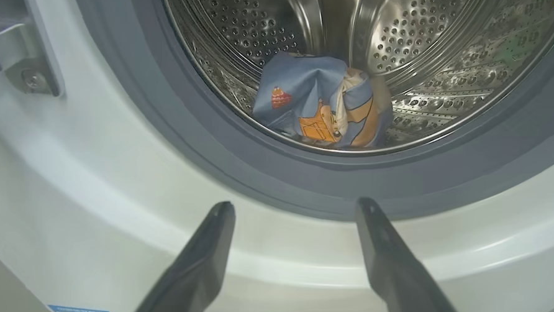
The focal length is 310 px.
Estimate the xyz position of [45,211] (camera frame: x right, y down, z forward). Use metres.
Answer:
(-0.160, 0.038, 0.220)

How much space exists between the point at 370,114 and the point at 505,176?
0.13 metres

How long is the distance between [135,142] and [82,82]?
0.04m

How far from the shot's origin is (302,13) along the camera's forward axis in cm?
45.9

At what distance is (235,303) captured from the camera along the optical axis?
30.9 cm

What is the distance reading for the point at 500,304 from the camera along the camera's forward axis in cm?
31.0

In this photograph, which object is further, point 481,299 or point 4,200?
point 481,299

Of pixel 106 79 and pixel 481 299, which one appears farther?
pixel 481 299

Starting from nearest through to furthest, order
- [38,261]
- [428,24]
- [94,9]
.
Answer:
[94,9]
[38,261]
[428,24]

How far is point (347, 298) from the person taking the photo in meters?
0.30

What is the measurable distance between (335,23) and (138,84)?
0.38 metres

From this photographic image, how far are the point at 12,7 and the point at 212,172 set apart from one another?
0.426ft

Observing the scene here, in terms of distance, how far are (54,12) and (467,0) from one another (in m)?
0.51

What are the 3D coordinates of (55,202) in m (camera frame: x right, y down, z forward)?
(-0.148, 0.032, 0.214)

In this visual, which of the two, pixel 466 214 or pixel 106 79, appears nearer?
pixel 106 79

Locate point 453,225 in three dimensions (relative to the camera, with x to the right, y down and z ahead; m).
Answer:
(0.151, 0.059, 0.248)

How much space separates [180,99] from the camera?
0.18 metres

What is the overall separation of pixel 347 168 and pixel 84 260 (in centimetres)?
23.6

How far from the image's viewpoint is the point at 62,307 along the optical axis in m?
0.34

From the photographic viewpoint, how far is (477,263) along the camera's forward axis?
0.26 metres

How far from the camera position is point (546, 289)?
28.7 cm

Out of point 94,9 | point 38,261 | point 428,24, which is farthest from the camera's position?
point 428,24

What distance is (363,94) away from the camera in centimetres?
27.9
